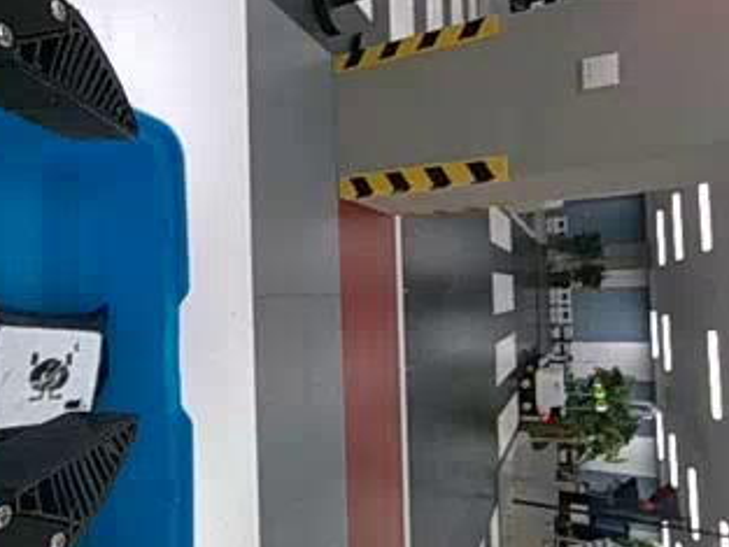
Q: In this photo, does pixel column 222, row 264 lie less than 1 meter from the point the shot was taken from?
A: yes
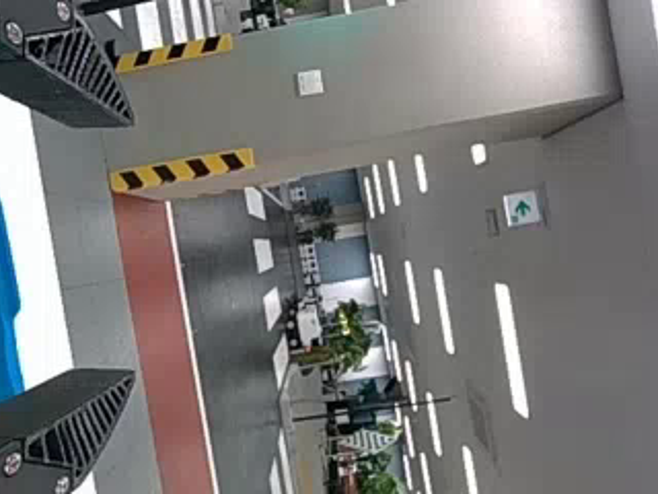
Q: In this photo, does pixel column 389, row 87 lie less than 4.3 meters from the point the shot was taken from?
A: yes
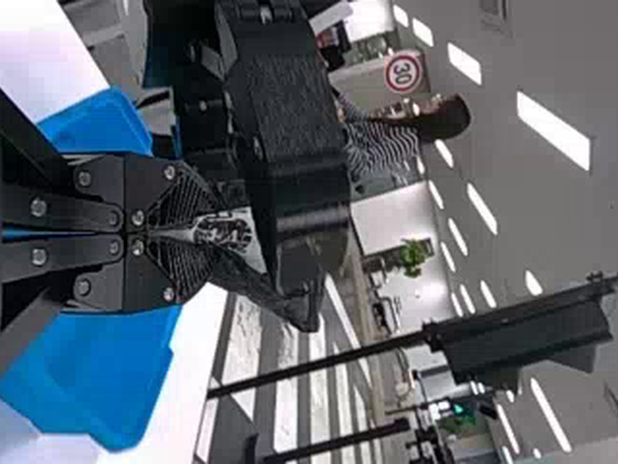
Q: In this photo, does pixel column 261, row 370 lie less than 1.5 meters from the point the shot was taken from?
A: no
